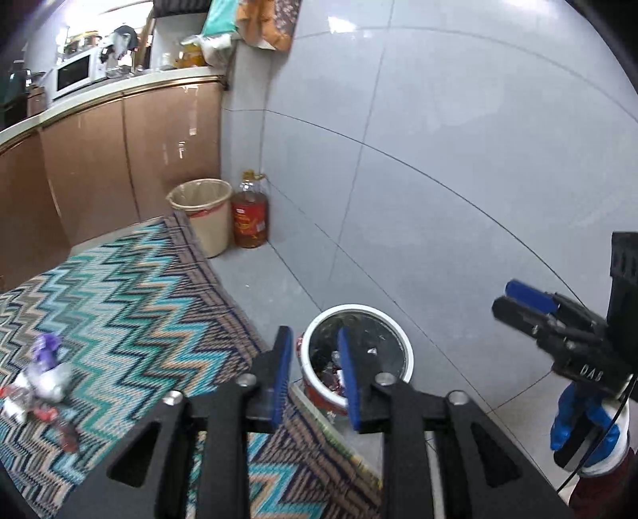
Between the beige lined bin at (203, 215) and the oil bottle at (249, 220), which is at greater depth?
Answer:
the oil bottle
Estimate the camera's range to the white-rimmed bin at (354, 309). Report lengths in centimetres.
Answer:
56.8 centimetres
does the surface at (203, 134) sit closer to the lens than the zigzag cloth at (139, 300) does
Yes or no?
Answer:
no
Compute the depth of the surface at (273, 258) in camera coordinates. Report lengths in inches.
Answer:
42.5 inches
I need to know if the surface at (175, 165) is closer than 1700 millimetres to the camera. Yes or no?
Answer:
yes
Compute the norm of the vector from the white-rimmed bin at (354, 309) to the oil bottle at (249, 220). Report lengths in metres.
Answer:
0.649 metres
